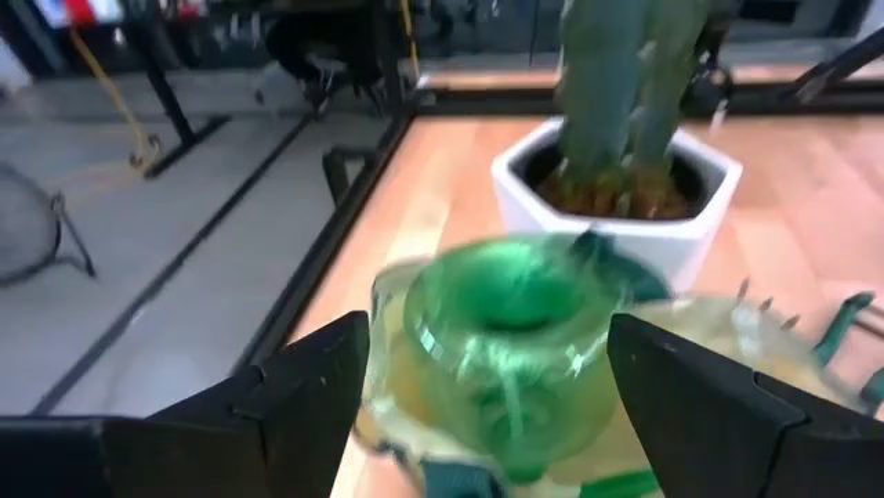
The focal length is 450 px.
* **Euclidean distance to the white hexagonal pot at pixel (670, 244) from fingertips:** 16.3cm
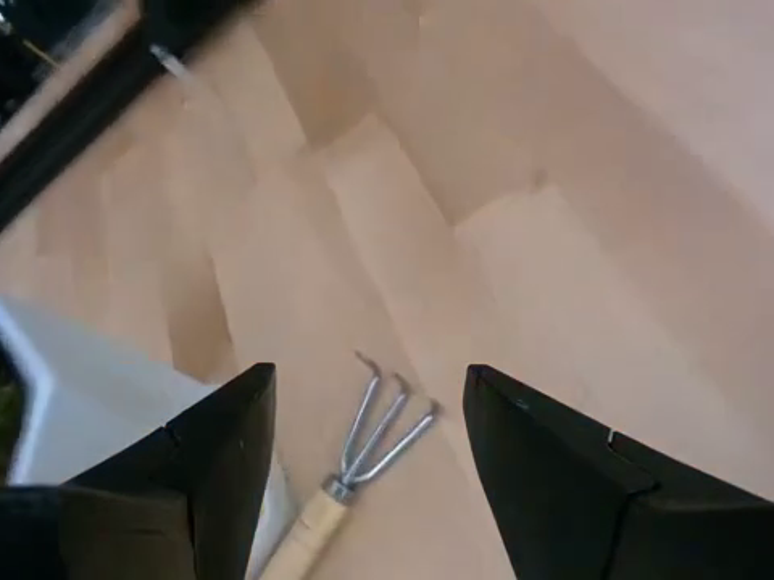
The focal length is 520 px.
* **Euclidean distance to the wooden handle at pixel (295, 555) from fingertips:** 15.6cm
